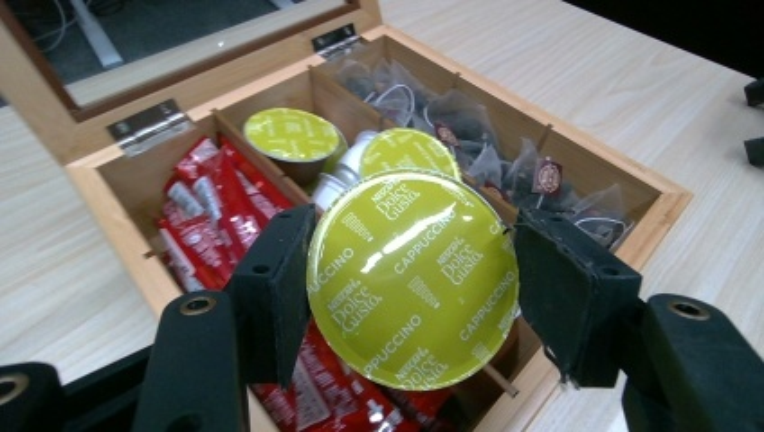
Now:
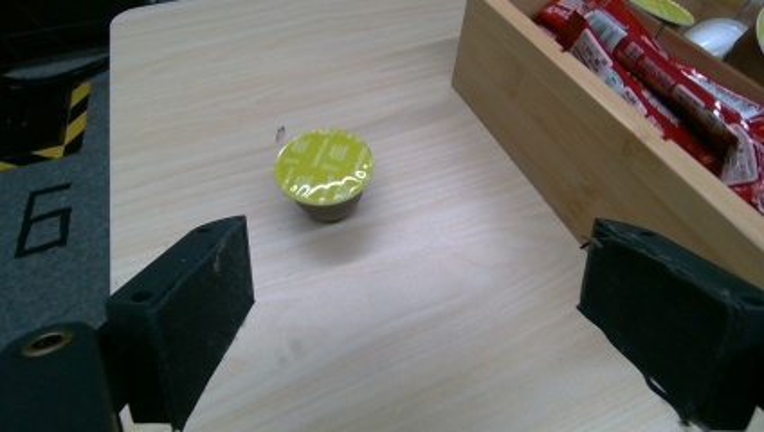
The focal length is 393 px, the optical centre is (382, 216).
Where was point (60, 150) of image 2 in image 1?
out of view
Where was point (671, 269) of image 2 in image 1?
on the gripper
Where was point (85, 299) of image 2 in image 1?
out of view
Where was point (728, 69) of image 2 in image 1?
hidden
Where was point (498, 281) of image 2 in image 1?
out of view
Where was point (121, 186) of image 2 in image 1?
out of view
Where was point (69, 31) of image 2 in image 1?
out of view
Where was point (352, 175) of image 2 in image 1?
out of view
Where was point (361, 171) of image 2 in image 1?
out of view
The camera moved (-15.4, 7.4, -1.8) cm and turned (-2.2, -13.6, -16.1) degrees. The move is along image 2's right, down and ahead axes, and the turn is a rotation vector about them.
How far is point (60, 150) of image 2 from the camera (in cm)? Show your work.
In image 1: out of view, so can't triangulate
Depth ≈ 113.8 cm
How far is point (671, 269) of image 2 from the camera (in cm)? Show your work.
In image 1: it moves with the camera, so can't triangulate
Depth ≈ 7.1 cm
